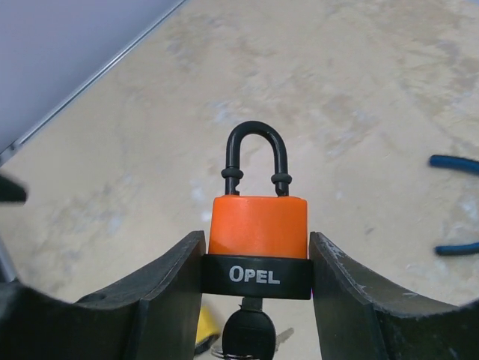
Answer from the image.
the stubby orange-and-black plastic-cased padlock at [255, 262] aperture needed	4.1 cm
